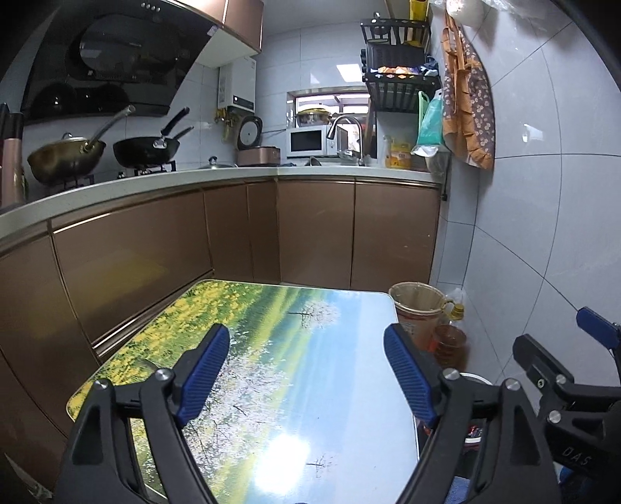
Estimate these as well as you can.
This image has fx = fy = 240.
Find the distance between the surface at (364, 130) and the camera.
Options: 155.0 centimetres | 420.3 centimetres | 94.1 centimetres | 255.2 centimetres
155.0 centimetres
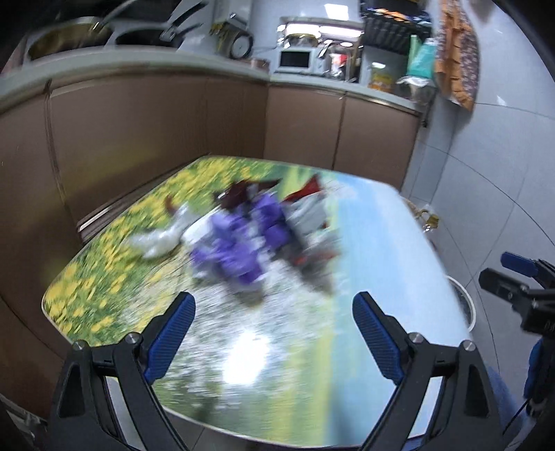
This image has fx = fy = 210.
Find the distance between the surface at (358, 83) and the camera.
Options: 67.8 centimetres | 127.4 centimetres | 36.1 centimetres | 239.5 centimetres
127.4 centimetres
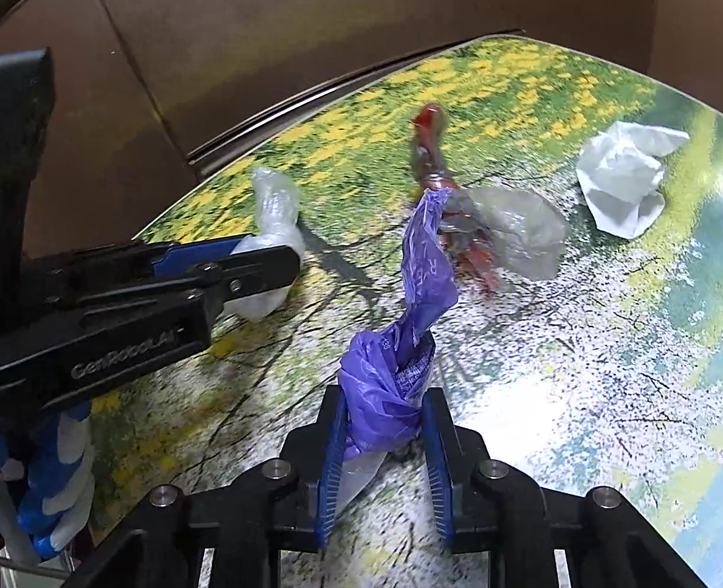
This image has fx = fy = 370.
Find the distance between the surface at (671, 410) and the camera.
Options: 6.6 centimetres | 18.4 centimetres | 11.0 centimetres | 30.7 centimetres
11.0 centimetres
